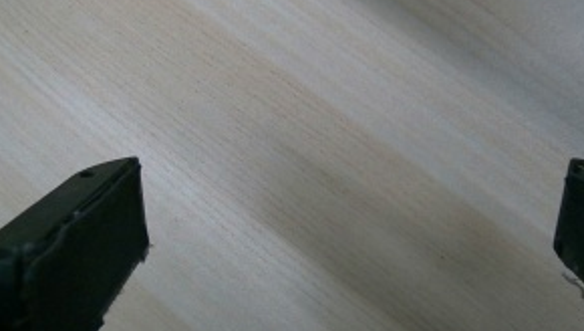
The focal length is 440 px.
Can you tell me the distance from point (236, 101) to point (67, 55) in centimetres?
7.5

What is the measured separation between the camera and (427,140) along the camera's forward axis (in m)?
0.15

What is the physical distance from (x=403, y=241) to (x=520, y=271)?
1.54 inches

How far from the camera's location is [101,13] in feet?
0.58

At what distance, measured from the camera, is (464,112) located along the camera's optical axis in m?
0.15

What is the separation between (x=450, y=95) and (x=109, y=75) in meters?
0.13

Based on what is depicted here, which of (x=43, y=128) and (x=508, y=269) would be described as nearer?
(x=508, y=269)

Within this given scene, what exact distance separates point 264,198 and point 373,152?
43 mm

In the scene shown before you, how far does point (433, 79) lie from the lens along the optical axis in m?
0.15

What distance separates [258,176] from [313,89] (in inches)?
1.49

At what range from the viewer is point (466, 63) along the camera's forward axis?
0.491 feet

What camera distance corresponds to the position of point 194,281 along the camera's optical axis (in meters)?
0.17

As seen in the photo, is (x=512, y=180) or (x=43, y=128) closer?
(x=512, y=180)

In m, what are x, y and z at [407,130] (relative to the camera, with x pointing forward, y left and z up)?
(0.153, -0.041, 0.013)

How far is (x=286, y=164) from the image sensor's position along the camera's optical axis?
162mm

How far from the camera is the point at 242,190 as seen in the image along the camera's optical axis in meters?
0.17

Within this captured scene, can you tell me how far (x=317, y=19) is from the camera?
0.16 m

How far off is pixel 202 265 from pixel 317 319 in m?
0.05

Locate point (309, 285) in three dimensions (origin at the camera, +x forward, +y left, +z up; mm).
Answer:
(159, -6, -43)

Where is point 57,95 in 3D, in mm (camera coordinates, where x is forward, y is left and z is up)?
(180, 95, 29)
